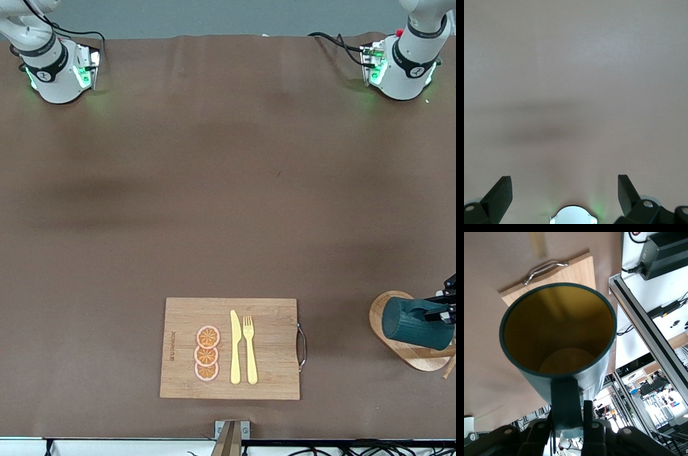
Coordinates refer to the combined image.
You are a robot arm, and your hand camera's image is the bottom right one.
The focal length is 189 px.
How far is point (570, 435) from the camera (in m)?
0.134
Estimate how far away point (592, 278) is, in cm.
52.8
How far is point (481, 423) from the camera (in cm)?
129.2
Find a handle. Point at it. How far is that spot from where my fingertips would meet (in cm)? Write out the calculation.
Where the fingertips would meet: at (572, 418), depth ≈ 16.4 cm
Handle: at (566, 398), depth ≈ 11.2 cm
Ahead = object depth - fingertip depth = 11.2 - 16.4 = -5.2 cm
Right of the fingertips ≈ -0.1 cm
Down from the fingertips ≈ -3.2 cm
Straight-line distance = sqrt(ahead^2 + right^2 + down^2) = sqrt((-5.2)^2 + (-0.1)^2 + (-3.2)^2) = 6.1 cm
